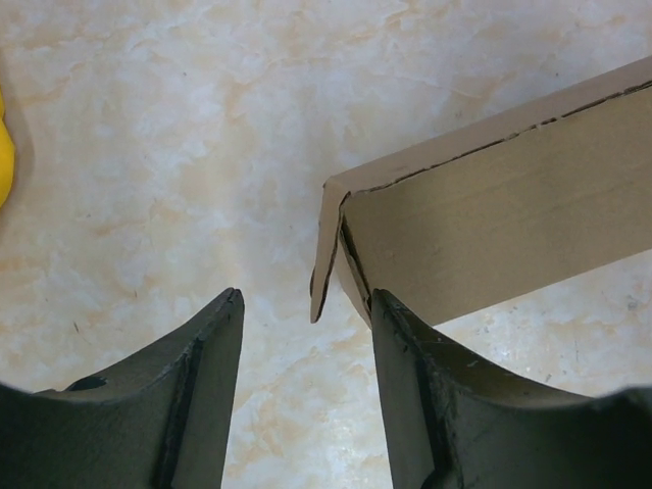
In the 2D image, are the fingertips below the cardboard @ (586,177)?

Yes

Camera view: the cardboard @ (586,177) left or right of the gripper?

Right

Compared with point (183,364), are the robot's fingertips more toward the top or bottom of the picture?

Top

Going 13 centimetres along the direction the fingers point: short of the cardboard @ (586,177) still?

No

